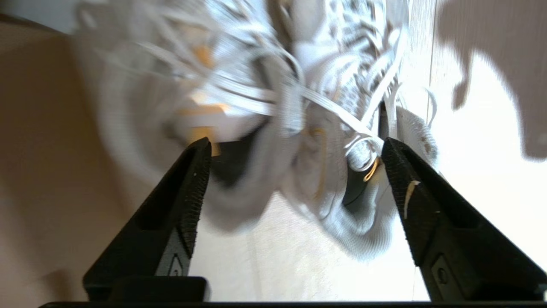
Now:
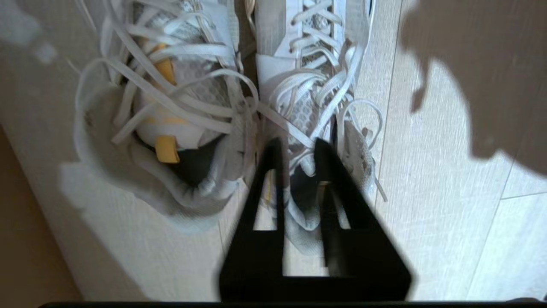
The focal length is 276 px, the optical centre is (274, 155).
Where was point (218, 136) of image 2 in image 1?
[259, 124]
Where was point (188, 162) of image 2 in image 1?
[227, 154]
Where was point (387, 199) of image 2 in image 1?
hidden
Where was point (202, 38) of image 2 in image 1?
[242, 21]
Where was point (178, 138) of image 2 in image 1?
[217, 126]
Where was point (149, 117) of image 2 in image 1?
[187, 105]
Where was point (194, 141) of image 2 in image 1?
[235, 129]
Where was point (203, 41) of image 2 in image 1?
[243, 23]
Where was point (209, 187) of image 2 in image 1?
[250, 180]
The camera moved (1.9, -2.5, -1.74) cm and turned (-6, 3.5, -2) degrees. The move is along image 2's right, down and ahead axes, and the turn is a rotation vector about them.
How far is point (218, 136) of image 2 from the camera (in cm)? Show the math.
Same point in image 1: (259, 124)
Lens distortion: small
Without the rotation = (259, 124) rotated by (6, -3.5, 2) degrees = (243, 93)
Parallax in y = 93 - 136 = -43 px
Pixels from centre = 93 - 155 = -62 px
Depth = (focal length * move down - pixels from centre * move ahead) / parallax = (276 * (-2.5) - (-62) * (-1.74)) / (-43) = (-690 - 107.88) / (-43) = -797.88 / (-43) = 18.6 cm
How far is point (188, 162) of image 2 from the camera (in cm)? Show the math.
Same point in image 1: (227, 154)
Lens distortion: small
Without the rotation = (227, 154) rotated by (6, -3.5, 2) degrees = (210, 123)
Parallax in y = 123 - 162 = -39 px
Pixels from centre = 123 - 155 = -32 px
Depth = (focal length * move down - pixels from centre * move ahead) / parallax = (276 * (-2.5) - (-32) * (-1.74)) / (-39) = (-690 - 55.68) / (-39) = -745.68 / (-39) = 19.1 cm
